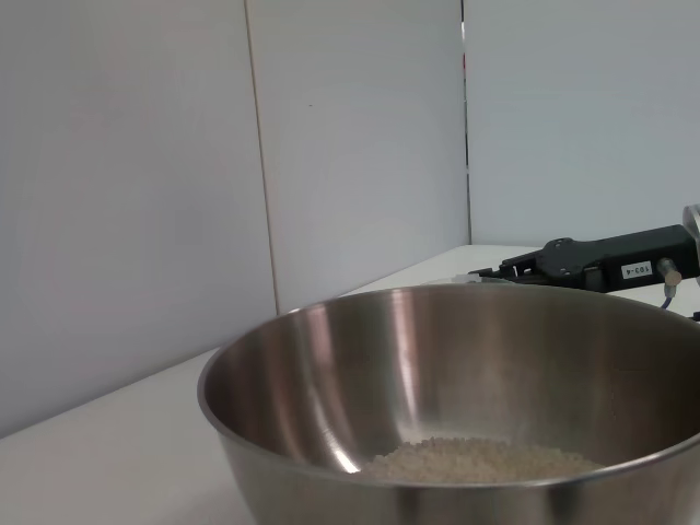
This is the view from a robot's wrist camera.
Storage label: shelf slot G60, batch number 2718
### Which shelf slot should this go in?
Shelf slot G60

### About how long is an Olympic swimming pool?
An Olympic swimming pool is 50 metres long.

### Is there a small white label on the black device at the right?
Yes, the black device has a small white label on it.

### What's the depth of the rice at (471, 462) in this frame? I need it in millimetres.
Maybe 357mm.

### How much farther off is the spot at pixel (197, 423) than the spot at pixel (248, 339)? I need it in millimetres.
My estimate is 124mm.

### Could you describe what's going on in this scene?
A large stainless steel bowl holding a heap of white grains that look like rice sits on a white surface. Behind it on the right is a black robotic-looking device with a small label. Plain pale panels fill the background.

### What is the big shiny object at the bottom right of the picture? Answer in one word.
Bowl

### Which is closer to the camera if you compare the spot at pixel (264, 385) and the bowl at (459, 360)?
The spot at pixel (264, 385), by the look of it.

